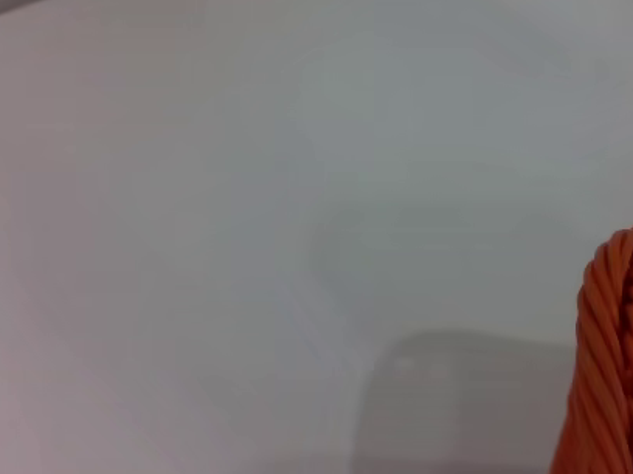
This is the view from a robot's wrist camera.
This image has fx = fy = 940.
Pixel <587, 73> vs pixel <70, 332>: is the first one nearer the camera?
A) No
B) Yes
A
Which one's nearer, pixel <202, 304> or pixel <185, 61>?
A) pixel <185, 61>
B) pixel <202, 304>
B
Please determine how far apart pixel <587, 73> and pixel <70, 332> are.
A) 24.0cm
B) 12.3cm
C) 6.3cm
A
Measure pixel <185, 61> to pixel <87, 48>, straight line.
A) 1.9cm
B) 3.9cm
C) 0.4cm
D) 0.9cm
B
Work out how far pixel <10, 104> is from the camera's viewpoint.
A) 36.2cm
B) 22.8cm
A
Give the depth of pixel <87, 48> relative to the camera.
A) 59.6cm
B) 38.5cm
B
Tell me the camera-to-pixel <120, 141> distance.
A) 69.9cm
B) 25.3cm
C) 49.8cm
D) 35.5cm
D
